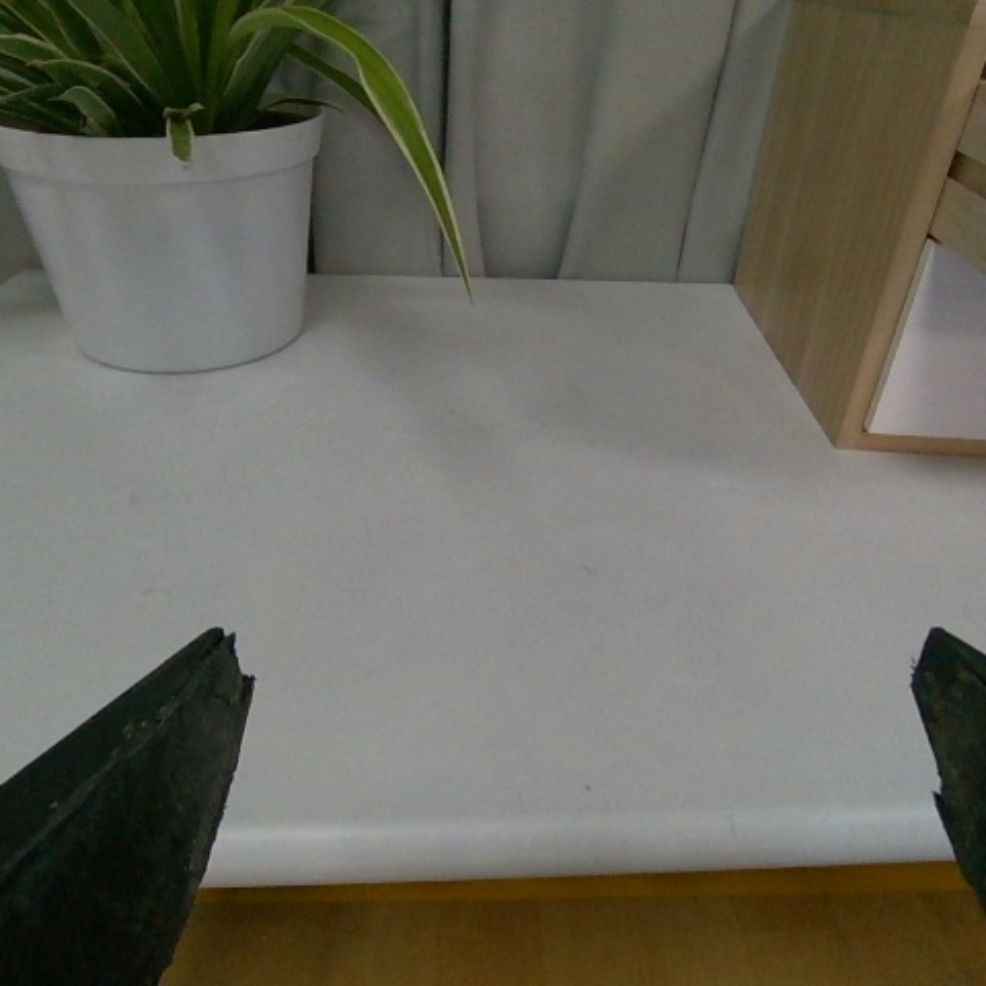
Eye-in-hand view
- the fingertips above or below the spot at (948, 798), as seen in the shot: above
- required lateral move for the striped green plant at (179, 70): left
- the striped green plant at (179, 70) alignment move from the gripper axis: left: 0.16 m, up: 0.05 m
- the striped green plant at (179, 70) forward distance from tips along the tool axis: 0.37 m
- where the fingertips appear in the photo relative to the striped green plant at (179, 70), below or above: below
